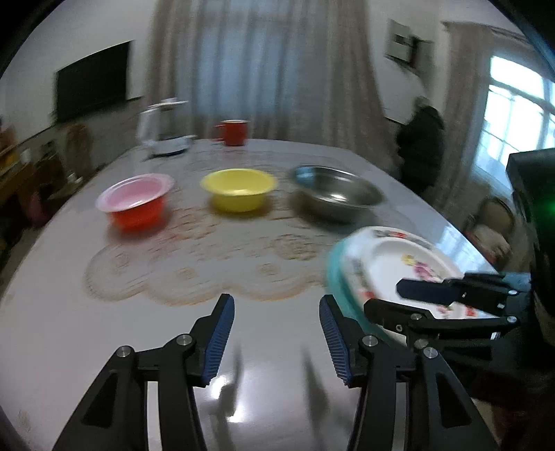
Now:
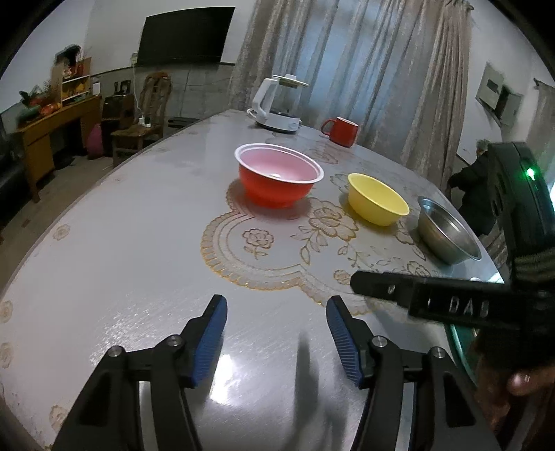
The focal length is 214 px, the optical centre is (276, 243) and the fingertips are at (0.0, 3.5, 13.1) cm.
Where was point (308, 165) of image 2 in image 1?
[156, 184]
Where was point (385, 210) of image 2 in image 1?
[241, 195]
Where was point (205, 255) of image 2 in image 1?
[86, 285]
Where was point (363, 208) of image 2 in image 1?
[220, 202]
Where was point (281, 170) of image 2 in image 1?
[139, 197]
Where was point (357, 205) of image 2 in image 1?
[215, 201]
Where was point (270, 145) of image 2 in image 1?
[132, 178]
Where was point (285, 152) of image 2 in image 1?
[141, 179]
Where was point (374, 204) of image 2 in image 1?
[226, 194]
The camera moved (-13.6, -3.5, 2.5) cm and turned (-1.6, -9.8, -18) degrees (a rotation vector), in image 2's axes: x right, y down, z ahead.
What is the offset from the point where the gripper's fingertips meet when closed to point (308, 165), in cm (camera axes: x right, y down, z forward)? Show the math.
Same point in image 1: (156, 184)
Lens distortion: too large to triangulate
Estimated depth ≈ 28.8 cm
Right of the camera ≈ 4.5 cm
Down from the camera ≈ -11.0 cm
Offset = (right, down, depth) - fingertips = (4.5, -11.0, 28.8) - (0.0, 3.5, 13.1) = (4.5, -14.5, 15.7) cm
Between the fingers? no
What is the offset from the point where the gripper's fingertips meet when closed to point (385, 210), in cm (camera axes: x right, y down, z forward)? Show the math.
Same point in image 1: (241, 195)
Lens distortion: too large to triangulate
Estimated depth ≈ 27.3 cm
Right of the camera ≈ 15.5 cm
Down from the camera ≈ -4.7 cm
Offset = (right, down, depth) - fingertips = (15.5, -4.7, 27.3) - (0.0, 3.5, 13.1) = (15.5, -8.2, 14.2) cm
Between the fingers? no
